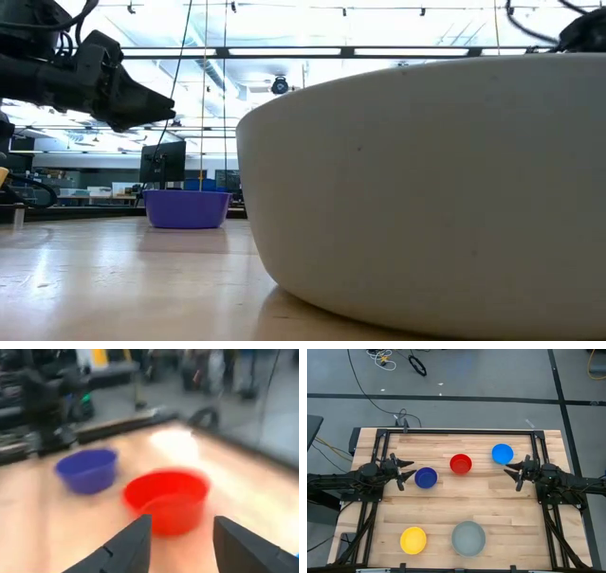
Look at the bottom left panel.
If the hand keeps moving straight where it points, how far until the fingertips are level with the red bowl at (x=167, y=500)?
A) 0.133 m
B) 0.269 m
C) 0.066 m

B

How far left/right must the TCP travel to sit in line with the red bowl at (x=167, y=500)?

Left: 0.006 m

